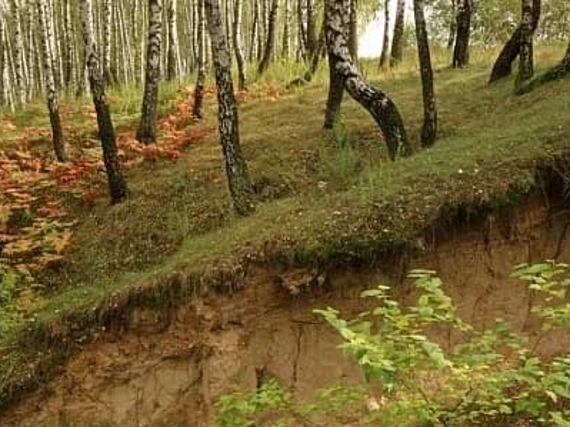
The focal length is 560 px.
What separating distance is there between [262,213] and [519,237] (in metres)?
3.26

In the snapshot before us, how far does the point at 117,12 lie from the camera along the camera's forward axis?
22.2 meters

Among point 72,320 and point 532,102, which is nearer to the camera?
point 72,320

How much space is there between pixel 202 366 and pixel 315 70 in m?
10.4

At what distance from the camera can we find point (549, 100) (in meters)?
9.00

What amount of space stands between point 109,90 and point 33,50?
29.4ft

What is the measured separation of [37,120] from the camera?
1528cm

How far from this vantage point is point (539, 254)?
6299mm

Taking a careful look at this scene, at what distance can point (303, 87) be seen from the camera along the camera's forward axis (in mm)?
14167

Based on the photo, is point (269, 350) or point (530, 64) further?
point (530, 64)

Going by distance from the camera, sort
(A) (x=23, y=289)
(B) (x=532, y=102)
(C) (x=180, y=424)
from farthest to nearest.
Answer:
(B) (x=532, y=102)
(A) (x=23, y=289)
(C) (x=180, y=424)

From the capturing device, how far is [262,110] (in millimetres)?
12828

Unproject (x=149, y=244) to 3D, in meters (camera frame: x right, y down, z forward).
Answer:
(-2.01, 0.48, 8.48)

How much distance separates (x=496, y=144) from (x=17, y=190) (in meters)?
7.82

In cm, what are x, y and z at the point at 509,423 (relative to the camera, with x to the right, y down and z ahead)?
(222, 208, 535)

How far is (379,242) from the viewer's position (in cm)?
591

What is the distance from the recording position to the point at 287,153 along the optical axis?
9.94 m

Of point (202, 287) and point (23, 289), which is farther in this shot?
point (23, 289)

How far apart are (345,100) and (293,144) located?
250cm

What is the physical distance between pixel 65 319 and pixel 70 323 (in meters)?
0.09

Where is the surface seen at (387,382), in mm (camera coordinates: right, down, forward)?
(486, 795, 2585)

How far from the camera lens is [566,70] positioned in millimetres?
10017

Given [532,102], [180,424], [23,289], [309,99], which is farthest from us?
[309,99]
